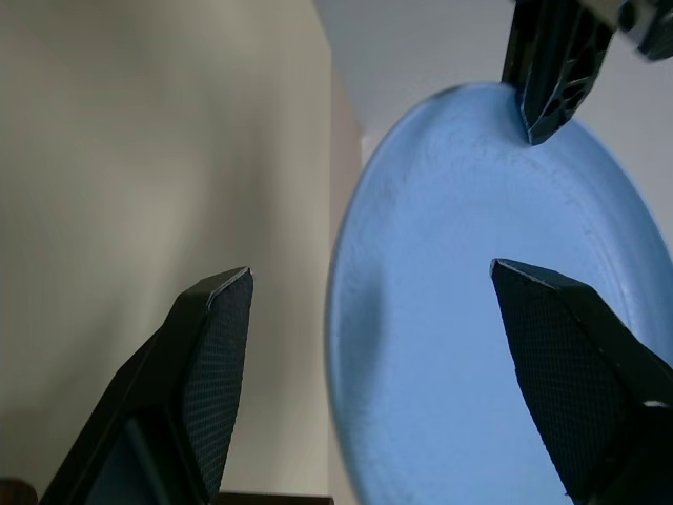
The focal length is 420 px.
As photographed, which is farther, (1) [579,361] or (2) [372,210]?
(2) [372,210]

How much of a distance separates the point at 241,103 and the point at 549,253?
274mm

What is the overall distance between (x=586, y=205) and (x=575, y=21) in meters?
0.087

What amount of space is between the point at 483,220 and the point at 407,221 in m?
0.045

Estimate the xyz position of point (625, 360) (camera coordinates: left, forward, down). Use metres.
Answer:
(-0.044, 0.062, 0.016)

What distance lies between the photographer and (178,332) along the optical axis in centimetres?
6.8

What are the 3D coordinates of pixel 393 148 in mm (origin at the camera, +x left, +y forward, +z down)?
(-20, 133, -33)

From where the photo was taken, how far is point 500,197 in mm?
174

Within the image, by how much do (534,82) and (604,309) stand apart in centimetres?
11.9

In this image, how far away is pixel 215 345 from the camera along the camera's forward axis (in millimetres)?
73

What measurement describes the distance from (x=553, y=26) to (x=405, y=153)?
72mm

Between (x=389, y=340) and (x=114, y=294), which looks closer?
(x=389, y=340)

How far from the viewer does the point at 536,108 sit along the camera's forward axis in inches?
6.46

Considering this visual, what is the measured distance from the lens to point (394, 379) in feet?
0.408

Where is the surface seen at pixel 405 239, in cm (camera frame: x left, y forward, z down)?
(-2.4, 13.7, -0.4)

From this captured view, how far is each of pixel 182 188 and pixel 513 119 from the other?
0.193 meters

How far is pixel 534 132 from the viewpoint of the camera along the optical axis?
179 millimetres

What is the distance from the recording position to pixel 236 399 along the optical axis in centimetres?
8.7

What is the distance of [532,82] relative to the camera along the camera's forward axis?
0.159 m

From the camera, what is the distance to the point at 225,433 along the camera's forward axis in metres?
0.077

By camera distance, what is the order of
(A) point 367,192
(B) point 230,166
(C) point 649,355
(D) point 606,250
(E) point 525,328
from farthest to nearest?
1. (B) point 230,166
2. (D) point 606,250
3. (A) point 367,192
4. (E) point 525,328
5. (C) point 649,355

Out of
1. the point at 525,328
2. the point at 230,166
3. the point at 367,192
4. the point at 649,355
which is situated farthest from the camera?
the point at 230,166

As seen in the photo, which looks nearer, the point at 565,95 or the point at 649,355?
the point at 649,355
